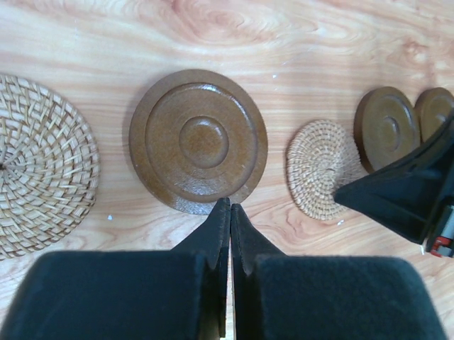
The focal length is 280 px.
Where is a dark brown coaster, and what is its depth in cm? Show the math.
Location: (199, 142)
Opposite edges: (133, 164), (261, 117)
Apparent size = sqrt((261 - 133)**2 + (164 - 117)**2) = 136 px
Actual size ~ 10.9 cm
Depth = focal length * actual size / apparent size = 280 * 10.9 / 136 = 22.4 cm
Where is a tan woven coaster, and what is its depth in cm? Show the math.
Location: (50, 156)
Opposite edges: (50, 91), (50, 244)
Apparent size = 244 - 91 = 153 px
Actual size ~ 9.4 cm
Depth = focal length * actual size / apparent size = 280 * 9.4 / 153 = 17.2 cm
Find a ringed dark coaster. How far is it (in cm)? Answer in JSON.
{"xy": [434, 106], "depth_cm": 36.3}
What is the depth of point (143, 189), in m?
0.198
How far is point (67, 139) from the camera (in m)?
0.171
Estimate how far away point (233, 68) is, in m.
0.233
